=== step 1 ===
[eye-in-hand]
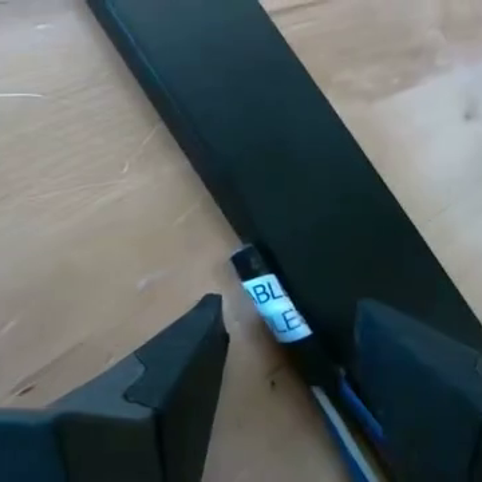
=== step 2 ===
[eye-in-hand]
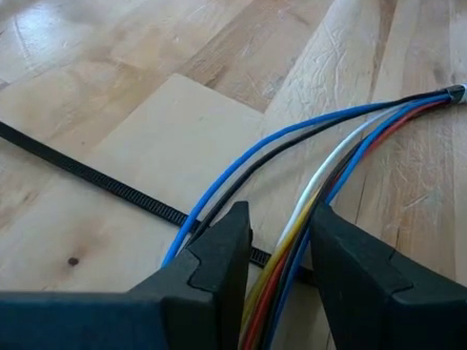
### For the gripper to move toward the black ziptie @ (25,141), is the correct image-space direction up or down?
Up.

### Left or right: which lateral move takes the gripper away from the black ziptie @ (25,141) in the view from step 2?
Right.

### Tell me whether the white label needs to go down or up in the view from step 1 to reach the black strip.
Up.

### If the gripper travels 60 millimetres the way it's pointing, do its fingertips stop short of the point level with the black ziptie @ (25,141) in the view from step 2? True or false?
False.

